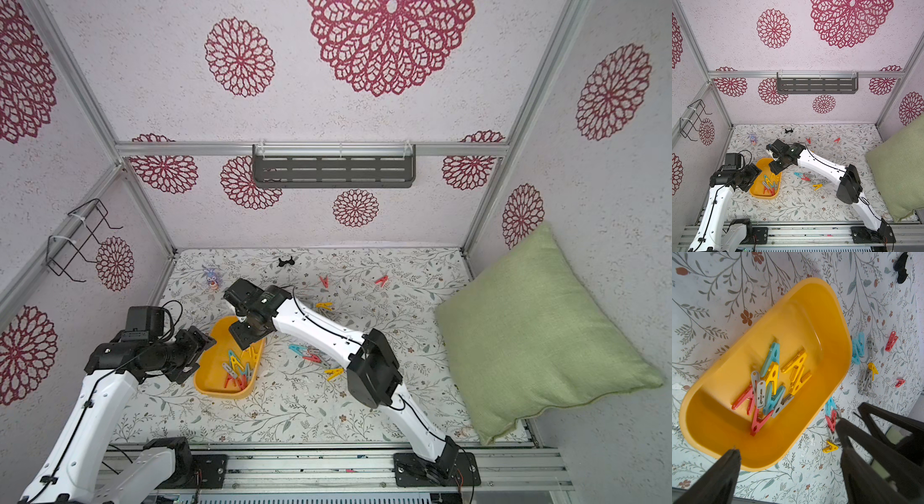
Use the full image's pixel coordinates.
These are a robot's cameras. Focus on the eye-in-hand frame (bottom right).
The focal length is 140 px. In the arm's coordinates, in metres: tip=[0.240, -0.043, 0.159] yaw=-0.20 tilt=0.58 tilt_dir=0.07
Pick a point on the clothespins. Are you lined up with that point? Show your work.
Clothespins: at (770, 387)
Going straight down, the gripper lands at: (741, 384)
Offset right in the picture ≈ 0.041 m
Offset up in the picture ≈ -0.011 m
Picture right, in the arm's axes = (cos(yaw), sin(yaw)) = (cos(-0.20), sin(-0.20)) = (0.980, -0.199)
Picture up, in the arm's axes = (-sin(yaw), cos(yaw)) = (0.199, 0.980)
Move = offset right × picture right + offset up × picture up = 0.041 × (0.980, -0.199) + (-0.011) × (0.199, 0.980) = (0.038, -0.019) m
Target = tip + move = (0.240, -0.043) + (0.038, -0.019) = (0.278, -0.062) m
Distance to move = √(0.038² + (-0.019)²) = 0.042 m
Lined up (within 0.02 m)? 0.042 ≥ 0.02, so no
